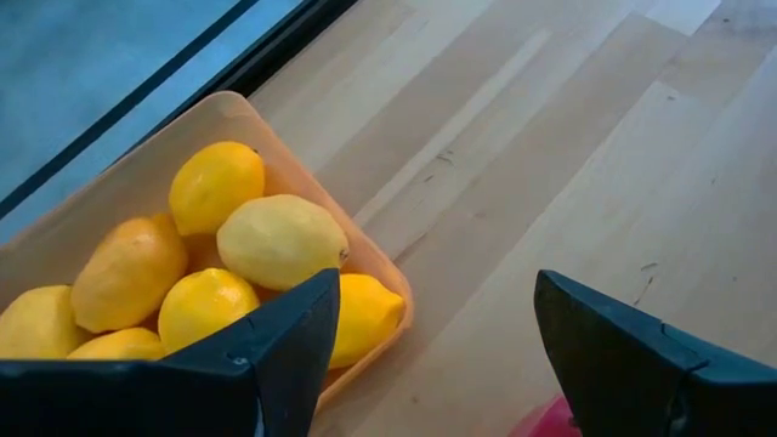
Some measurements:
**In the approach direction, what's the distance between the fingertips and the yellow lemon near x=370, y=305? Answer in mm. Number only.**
86

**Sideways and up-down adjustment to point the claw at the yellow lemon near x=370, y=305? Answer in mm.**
left 22, down 58

